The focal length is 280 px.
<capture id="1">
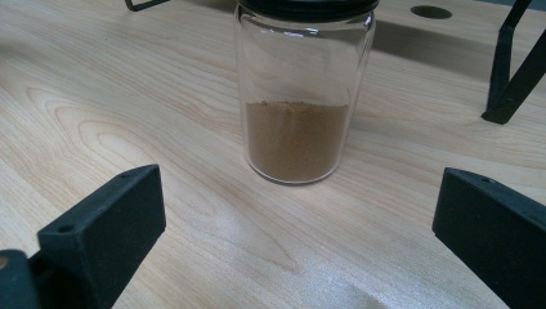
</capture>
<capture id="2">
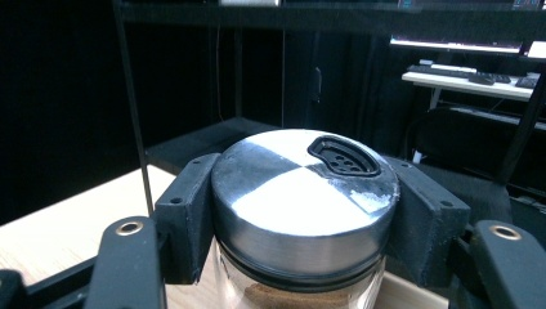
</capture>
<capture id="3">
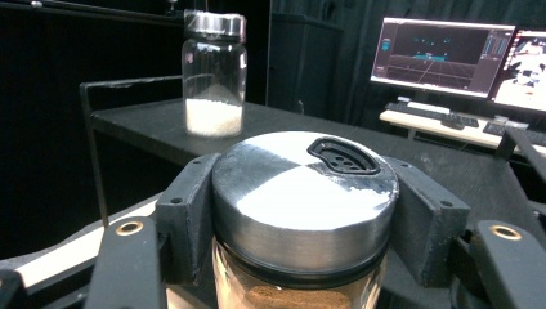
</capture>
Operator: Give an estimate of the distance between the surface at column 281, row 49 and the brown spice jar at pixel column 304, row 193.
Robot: approx. 160.6 centimeters
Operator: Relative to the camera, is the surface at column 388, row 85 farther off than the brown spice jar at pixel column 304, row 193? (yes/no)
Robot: yes
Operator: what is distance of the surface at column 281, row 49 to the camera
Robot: approx. 156.5 centimeters
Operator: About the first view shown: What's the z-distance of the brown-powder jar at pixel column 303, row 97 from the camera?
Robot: approx. 9.5 centimeters
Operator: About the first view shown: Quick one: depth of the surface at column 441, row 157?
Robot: approx. 13.7 centimeters
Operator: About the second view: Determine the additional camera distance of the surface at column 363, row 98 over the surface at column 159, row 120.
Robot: approx. 77.3 centimeters
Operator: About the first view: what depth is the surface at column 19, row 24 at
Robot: approx. 26.2 centimeters
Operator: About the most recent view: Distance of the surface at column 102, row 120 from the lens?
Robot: approx. 29.8 centimeters
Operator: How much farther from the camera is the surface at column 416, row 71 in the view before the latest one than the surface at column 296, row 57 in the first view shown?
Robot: 145.3 centimeters
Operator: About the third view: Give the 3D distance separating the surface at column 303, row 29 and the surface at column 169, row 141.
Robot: approx. 141.1 centimeters
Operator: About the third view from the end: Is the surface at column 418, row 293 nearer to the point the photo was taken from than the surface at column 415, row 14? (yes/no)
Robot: yes
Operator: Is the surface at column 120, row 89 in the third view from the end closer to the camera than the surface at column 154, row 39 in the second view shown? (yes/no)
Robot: yes
